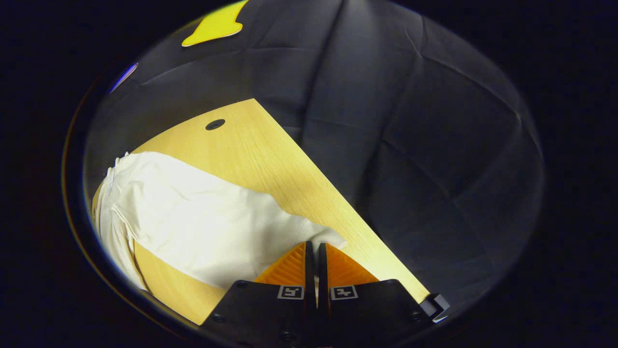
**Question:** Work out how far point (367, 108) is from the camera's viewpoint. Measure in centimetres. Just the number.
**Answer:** 41.4

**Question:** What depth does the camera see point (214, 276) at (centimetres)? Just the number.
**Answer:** 11.2

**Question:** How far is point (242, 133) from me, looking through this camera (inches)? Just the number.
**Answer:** 11.8

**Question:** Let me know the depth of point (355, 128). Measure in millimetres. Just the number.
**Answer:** 478

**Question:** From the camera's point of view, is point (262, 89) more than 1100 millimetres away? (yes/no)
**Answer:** No.

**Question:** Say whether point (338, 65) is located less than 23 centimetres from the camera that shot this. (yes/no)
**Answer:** No.

